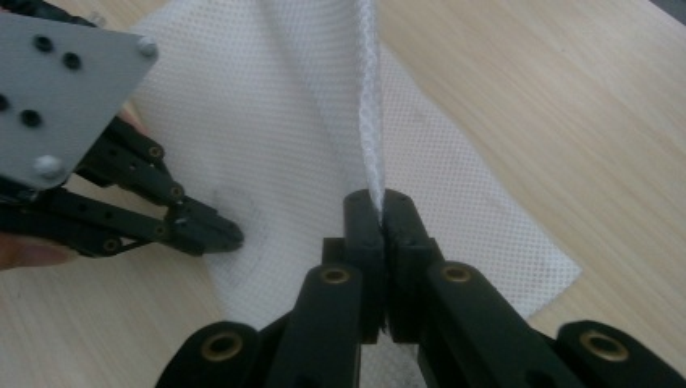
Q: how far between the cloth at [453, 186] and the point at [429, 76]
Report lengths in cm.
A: 9.1
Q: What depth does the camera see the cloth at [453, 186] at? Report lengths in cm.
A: 24.5
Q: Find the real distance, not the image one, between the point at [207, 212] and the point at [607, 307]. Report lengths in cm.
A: 25.5
